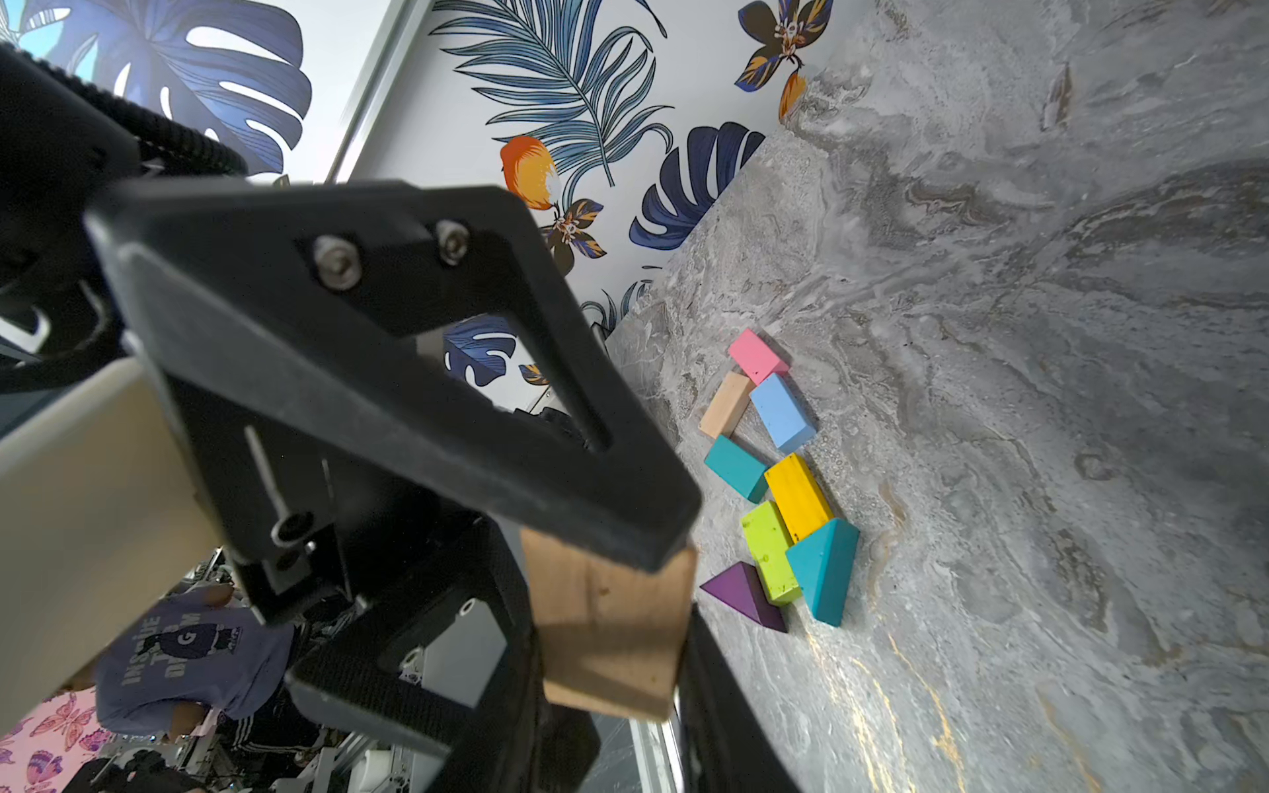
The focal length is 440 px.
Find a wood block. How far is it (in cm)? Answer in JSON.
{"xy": [597, 653], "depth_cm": 8.2}
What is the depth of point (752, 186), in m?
0.536
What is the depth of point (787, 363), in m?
0.386
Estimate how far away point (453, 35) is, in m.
0.487
